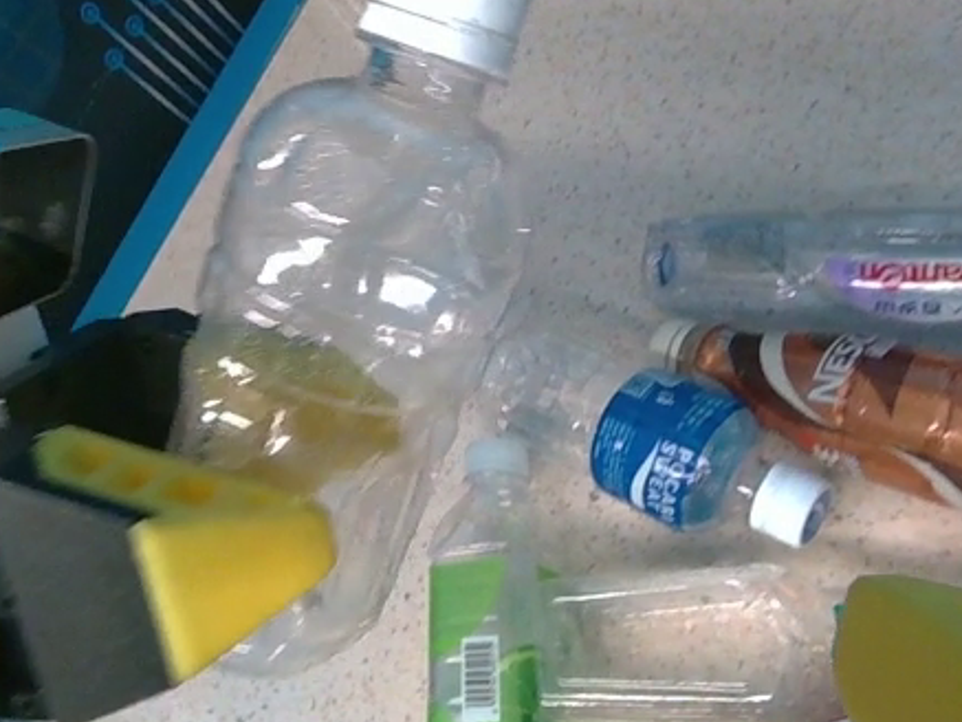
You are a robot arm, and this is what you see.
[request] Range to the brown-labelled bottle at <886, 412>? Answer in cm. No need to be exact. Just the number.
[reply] 32
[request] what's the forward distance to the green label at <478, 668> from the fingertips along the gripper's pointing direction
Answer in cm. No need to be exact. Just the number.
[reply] 19
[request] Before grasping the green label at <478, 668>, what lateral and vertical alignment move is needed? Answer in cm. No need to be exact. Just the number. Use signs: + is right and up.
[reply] +3, -23
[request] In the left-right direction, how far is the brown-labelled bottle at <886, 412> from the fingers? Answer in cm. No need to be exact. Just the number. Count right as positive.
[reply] +18
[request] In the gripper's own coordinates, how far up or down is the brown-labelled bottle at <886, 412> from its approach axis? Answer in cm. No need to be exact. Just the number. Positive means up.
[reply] -11
